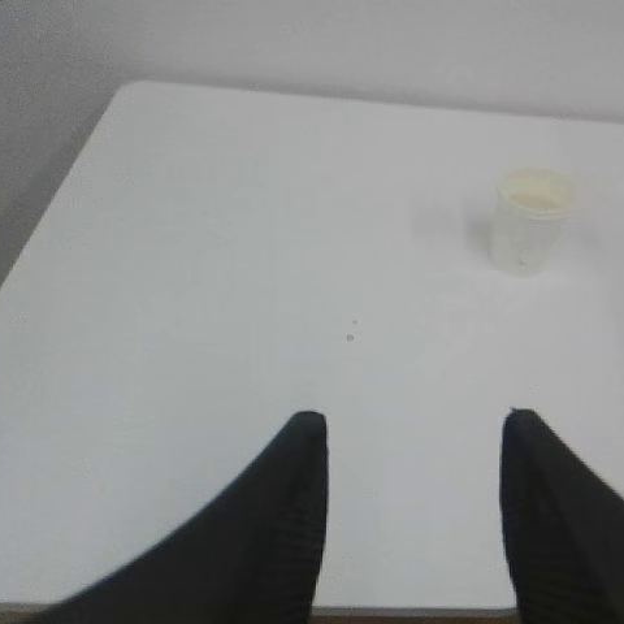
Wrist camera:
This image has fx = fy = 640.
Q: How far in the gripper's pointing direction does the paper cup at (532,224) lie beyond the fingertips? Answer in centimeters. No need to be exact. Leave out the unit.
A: 35
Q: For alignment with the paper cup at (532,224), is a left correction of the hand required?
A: nope
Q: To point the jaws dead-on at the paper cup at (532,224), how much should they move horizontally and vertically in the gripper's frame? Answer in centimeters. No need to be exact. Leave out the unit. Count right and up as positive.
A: (9, -5)
